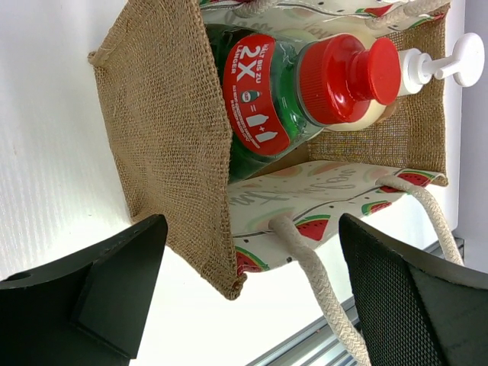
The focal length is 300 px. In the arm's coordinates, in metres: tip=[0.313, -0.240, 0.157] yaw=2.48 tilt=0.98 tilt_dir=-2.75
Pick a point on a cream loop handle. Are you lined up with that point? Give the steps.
Cream loop handle: at (282, 225)
Where the gripper would land, going straight down: (157, 197)
Offset right in the picture ~ 0.023 m
Offset up in the picture ~ -0.005 m
Picture right, in the arm's axes = (cos(yaw), sin(yaw)) = (cos(2.48), sin(2.48)) = (-0.789, 0.614)
Picture up, in the arm's axes = (-sin(yaw), cos(yaw)) = (-0.614, -0.789)
Move = offset right * picture right + offset up * picture up = 0.023 * (-0.789, 0.614) + (-0.005) * (-0.614, -0.789) = (-0.015, 0.018) m
Target = tip + move = (0.313, -0.240) + (-0.015, 0.018) = (0.298, -0.222) m
Length of the move = sqrt((-0.015)**2 + 0.018**2) = 0.023 m
Lined up (within 0.02 m)? 0.023 >= 0.02, so no
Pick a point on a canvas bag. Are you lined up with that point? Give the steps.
Canvas bag: at (170, 133)
Where the gripper would land, going straight down: (157, 197)
Offset right in the picture ~ -0.028 m, after correcting for the viewing angle (in raw pixels, the point is right of the landing spot)
Offset up in the picture ~ 0.046 m
Picture right, in the arm's axes = (cos(yaw), sin(yaw)) = (cos(2.48), sin(2.48)) = (-0.789, 0.614)
Picture up, in the arm's axes = (-sin(yaw), cos(yaw)) = (-0.614, -0.789)
Move = offset right * picture right + offset up * picture up = -0.028 * (-0.789, 0.614) + 0.046 * (-0.614, -0.789) = (-0.006, -0.053) m
Target = tip + move = (0.313, -0.240) + (-0.006, -0.053) = (0.307, -0.293) m
Length of the move = sqrt((-0.006)**2 + (-0.053)**2) = 0.053 m
Lined up (within 0.02 m)? 0.053 >= 0.02, so no
